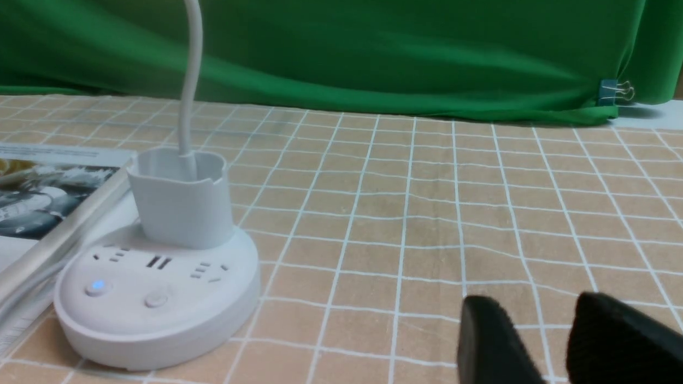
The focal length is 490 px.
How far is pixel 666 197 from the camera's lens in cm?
48.1

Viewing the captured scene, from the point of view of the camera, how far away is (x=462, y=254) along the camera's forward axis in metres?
0.40

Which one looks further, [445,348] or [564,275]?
[564,275]

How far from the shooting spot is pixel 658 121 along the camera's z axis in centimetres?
63.5

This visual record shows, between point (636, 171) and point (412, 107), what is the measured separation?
0.878 ft

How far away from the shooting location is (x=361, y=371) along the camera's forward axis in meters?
0.30

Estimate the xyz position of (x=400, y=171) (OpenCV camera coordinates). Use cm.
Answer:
(6.2, -2.2, 52.1)

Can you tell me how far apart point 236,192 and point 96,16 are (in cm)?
37.8

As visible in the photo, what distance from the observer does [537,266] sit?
1.272 ft

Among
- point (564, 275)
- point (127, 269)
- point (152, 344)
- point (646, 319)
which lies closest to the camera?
point (646, 319)

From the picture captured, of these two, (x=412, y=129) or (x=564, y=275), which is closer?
(x=564, y=275)

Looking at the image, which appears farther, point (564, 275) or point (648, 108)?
point (648, 108)

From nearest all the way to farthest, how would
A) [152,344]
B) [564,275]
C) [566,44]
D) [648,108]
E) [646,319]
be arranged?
1. [646,319]
2. [152,344]
3. [564,275]
4. [566,44]
5. [648,108]

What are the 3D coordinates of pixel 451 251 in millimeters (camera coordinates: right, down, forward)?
(90, 49, 403)

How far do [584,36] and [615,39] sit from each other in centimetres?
3.4

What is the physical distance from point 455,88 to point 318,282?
37.3 cm

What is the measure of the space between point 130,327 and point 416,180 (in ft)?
1.00

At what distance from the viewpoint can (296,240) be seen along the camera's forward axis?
41.3 centimetres

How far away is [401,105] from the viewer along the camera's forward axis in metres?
0.65

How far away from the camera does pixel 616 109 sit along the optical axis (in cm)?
61.8

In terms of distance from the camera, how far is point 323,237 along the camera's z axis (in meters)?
0.42

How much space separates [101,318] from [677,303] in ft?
1.28

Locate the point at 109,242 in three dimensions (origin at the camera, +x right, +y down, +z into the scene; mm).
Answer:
(-167, 37, 359)
